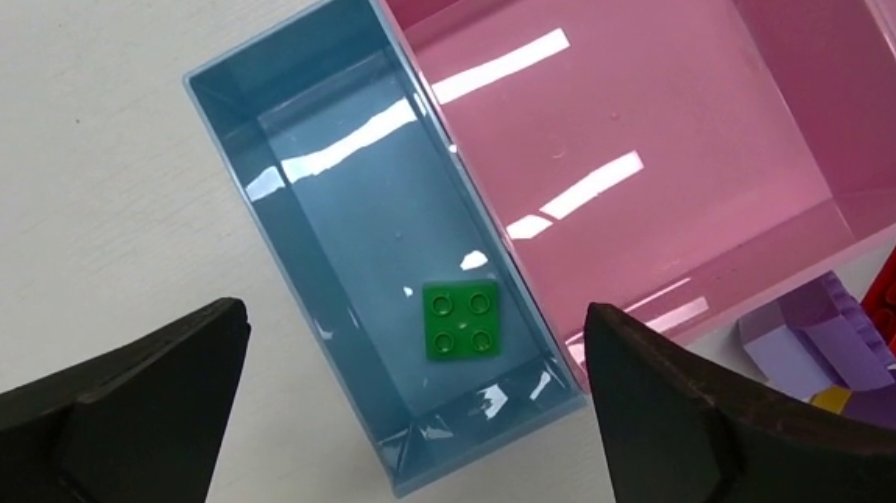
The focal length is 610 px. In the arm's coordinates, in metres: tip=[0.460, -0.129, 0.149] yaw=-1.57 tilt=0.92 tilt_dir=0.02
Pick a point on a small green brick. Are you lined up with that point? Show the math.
Small green brick: at (462, 310)
Going straight down, the gripper lands at: (430, 295)
Gap right in the image ≈ 0.014 m
Gap up in the image ≈ -0.007 m
Image right, in the arm's axes = (cos(yaw), sin(yaw)) = (cos(-1.57), sin(-1.57)) = (0.001, -1.000)
Image up, in the arm's axes = (-sin(yaw), cos(yaw)) = (1.000, 0.001)
Move = gap right * image right + gap up * image up = 0.014 * (0.001, -1.000) + (-0.007) * (1.000, 0.001) = (-0.007, -0.014) m
New position = tip + move = (0.460, -0.129) + (-0.007, -0.014) = (0.453, -0.143) m
Distance to move = sqrt((-0.007)^2 + (-0.014)^2) = 0.016 m
Lined up (within 0.02 m)? 0.016 < 0.02, so yes
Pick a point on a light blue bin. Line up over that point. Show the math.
Light blue bin: at (323, 123)
Going straight down, the gripper lands at: (430, 295)
Gap right in the image ≈ -0.050 m
Gap up in the image ≈ 0.078 m
Image right, in the arm's axes = (cos(yaw), sin(yaw)) = (cos(-1.57), sin(-1.57)) = (0.001, -1.000)
Image up, in the arm's axes = (-sin(yaw), cos(yaw)) = (1.000, 0.001)
Move = gap right * image right + gap up * image up = -0.050 * (0.001, -1.000) + 0.078 * (1.000, 0.001) = (0.078, 0.050) m
New position = tip + move = (0.460, -0.129) + (0.078, 0.050) = (0.538, -0.079) m
Distance to move = sqrt(0.078^2 + 0.050^2) = 0.093 m
Lined up before the move (within 0.02 m)? 0.093 >= 0.02, so no
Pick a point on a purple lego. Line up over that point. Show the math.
Purple lego: at (814, 341)
Going straight down, the gripper lands at: (430, 295)
Gap right in the image ≈ 0.147 m
Gap up in the image ≈ -0.016 m
Image right, in the arm's axes = (cos(yaw), sin(yaw)) = (cos(-1.57), sin(-1.57)) = (0.001, -1.000)
Image up, in the arm's axes = (-sin(yaw), cos(yaw)) = (1.000, 0.001)
Move = gap right * image right + gap up * image up = 0.147 * (0.001, -1.000) + (-0.016) * (1.000, 0.001) = (-0.016, -0.147) m
New position = tip + move = (0.460, -0.129) + (-0.016, -0.147) = (0.444, -0.276) m
Distance to move = sqrt((-0.016)^2 + (-0.147)^2) = 0.148 m
Lined up before the move (within 0.02 m)? 0.148 >= 0.02, so no
